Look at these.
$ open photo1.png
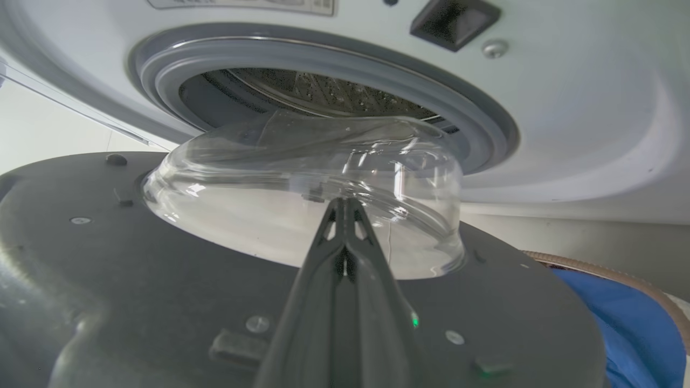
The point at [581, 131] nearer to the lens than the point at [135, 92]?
Yes.
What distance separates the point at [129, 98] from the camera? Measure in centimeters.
23.5
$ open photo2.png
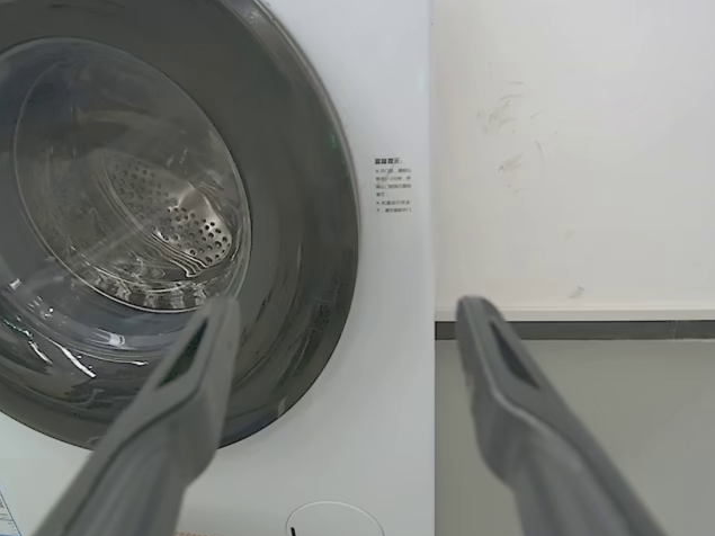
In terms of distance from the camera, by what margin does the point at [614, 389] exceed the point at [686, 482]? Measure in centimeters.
20.4
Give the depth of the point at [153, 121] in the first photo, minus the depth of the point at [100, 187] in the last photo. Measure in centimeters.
-23.0
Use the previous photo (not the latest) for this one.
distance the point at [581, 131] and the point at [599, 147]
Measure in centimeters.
2.5
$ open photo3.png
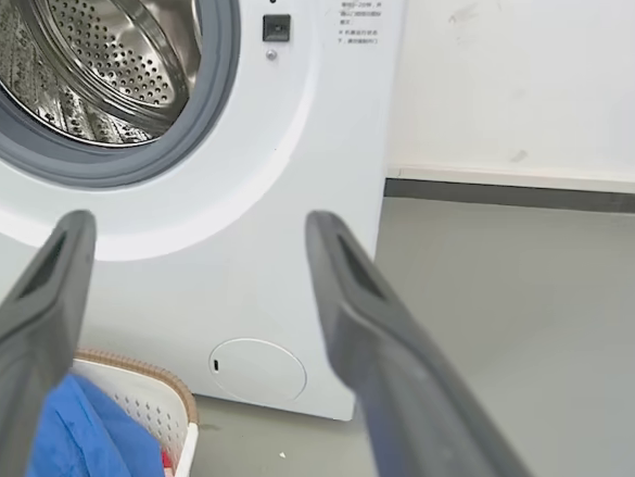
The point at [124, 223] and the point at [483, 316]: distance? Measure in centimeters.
57.3
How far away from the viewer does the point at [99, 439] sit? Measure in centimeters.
49.5
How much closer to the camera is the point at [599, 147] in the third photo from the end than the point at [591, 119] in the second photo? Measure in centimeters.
82.5
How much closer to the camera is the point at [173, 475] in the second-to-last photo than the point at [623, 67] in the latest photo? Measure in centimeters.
92.2
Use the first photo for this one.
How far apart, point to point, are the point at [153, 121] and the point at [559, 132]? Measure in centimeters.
37.1
